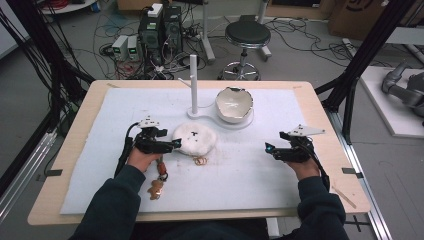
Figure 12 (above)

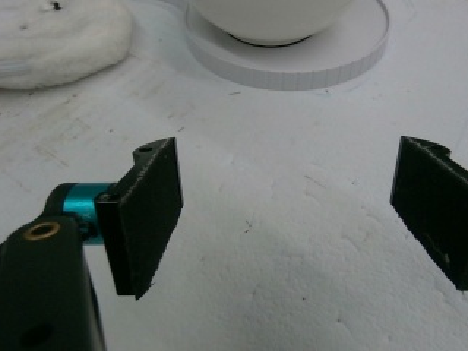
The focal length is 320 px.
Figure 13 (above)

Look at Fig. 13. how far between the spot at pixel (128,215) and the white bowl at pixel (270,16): 15.9 cm.
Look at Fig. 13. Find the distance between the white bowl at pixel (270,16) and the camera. 18.7 cm.
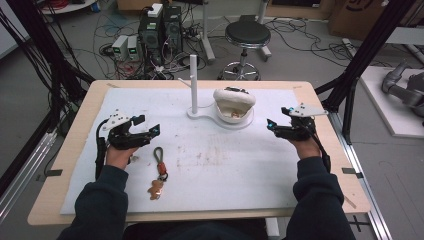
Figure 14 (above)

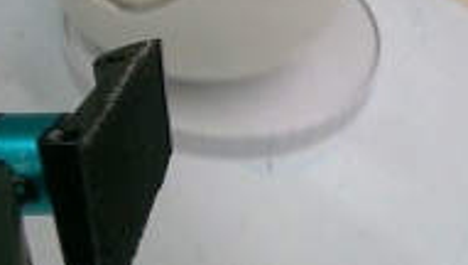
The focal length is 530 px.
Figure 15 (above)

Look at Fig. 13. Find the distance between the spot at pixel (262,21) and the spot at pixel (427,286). 16.9 cm.
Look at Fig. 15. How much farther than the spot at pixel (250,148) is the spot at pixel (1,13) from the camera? 5.0 cm.
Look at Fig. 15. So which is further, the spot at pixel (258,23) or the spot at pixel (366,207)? The spot at pixel (366,207).
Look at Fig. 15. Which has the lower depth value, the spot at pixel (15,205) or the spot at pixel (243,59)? The spot at pixel (15,205).
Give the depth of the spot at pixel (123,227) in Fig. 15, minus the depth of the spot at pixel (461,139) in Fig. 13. -9.0 cm.
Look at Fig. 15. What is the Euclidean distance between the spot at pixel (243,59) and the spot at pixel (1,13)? 14.8 cm.
